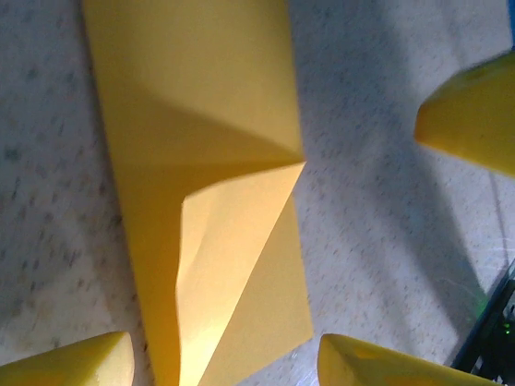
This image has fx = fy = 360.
The along-axis distance from the fingertips to the paper seen at (196,78) works out to 3.6 inches.
The lateral move that lines the hand up with the paper seen at (196,78) is 0.5 inches to the left.
To point straight at the paper seen at (196,78), the robot's hand shifts in its camera picture up.
